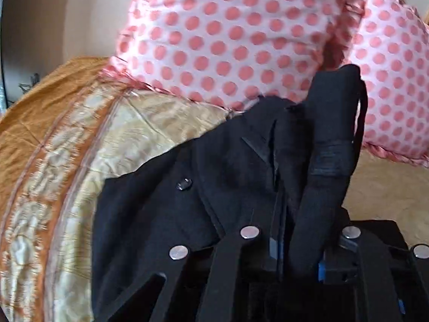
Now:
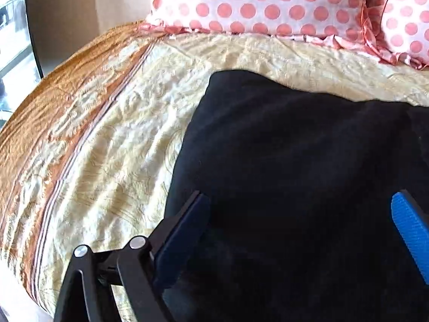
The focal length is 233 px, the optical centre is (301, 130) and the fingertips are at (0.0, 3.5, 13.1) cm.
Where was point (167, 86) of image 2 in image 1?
[136, 162]
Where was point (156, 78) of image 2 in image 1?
[124, 150]
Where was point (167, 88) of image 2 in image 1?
[136, 165]
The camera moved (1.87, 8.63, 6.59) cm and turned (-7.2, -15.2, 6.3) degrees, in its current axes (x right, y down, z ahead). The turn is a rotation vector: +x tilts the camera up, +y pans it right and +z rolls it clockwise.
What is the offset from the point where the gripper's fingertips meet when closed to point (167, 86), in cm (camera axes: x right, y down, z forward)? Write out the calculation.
In image 1: (136, 162)
Lens distortion: too large to triangulate
Estimated depth ~ 25.6 cm
Right of the camera ~ -17.0 cm
Down from the camera ~ -5.6 cm
From the fingertips = (right, down, depth) - fingertips = (-17.0, -5.6, 25.6) - (0.0, 3.5, 13.1) = (-17.0, -9.1, 12.5) cm
Between the fingers? no
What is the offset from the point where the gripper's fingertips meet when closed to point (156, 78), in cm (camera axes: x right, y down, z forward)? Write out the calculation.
In image 1: (124, 150)
Lens distortion: too large to triangulate
Estimated depth ~ 26.6 cm
Right of the camera ~ -19.7 cm
Down from the camera ~ -7.1 cm
From the fingertips = (right, down, depth) - fingertips = (-19.7, -7.1, 26.6) - (0.0, 3.5, 13.1) = (-19.7, -10.6, 13.5) cm
Between the fingers? no
